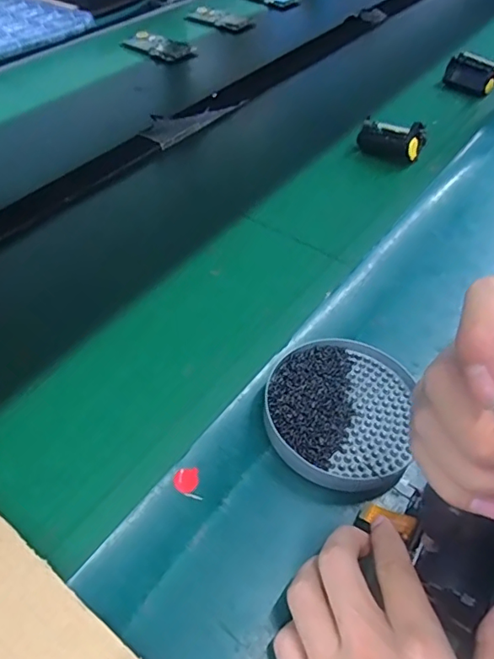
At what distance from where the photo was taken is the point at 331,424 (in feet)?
1.18

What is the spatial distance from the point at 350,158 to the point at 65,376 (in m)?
0.45

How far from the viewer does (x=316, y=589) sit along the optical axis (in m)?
0.27

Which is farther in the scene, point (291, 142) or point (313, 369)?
point (291, 142)

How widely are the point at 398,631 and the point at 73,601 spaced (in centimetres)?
17.5

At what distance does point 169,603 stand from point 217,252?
32.1 cm

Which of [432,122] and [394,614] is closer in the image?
[394,614]

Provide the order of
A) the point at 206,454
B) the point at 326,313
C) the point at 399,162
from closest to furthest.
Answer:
the point at 206,454
the point at 326,313
the point at 399,162

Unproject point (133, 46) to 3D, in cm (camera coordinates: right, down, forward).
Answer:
(-18.7, -46.7, 84.4)

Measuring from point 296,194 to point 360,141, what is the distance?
0.13m

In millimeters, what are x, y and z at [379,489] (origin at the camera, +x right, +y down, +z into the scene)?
(87, 104, 335)

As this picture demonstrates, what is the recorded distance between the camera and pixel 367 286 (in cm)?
46.9

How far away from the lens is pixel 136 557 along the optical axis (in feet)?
1.00

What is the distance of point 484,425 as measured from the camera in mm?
197

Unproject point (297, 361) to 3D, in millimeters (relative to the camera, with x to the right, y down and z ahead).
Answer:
(38, 25, 389)

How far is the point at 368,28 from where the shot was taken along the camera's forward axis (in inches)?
38.24

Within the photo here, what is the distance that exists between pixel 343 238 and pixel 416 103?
38.6 cm

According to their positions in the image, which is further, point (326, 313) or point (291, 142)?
point (291, 142)

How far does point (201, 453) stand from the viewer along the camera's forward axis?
35.3 centimetres

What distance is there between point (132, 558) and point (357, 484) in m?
0.15

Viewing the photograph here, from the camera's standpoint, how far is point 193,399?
40.4 cm

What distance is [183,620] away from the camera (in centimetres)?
28.5

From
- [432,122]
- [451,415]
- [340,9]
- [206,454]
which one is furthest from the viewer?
[340,9]
